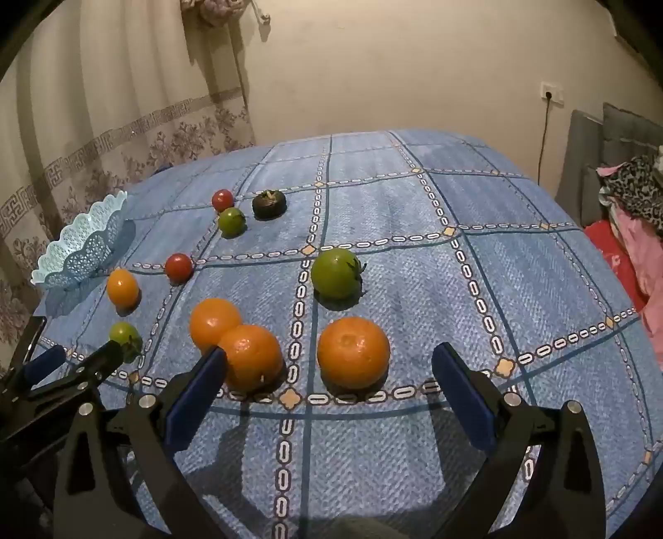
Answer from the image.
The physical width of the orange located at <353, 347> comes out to 3.6 centimetres.
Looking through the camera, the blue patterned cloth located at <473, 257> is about 17.8 centimetres away.
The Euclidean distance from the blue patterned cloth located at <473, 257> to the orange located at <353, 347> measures 12.8 centimetres.
